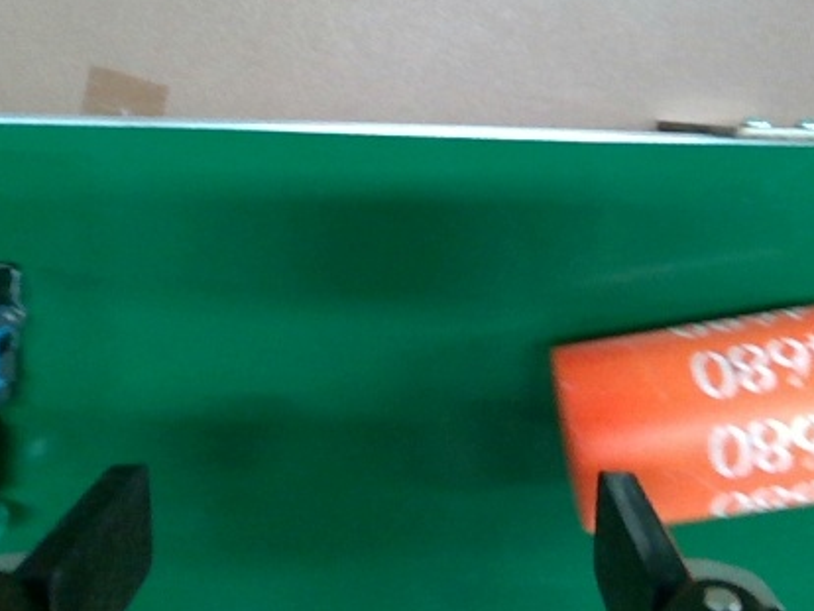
[request] From the viewpoint of someone looking out from the camera, is the cylinder at (789, 407) on their left or right? Return JSON.
[reply] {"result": "right"}
[request] To slide the cylinder at (789, 407) toward the centre of the photo, which side of it should I push, left or right? Return JSON.
[reply] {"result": "right"}
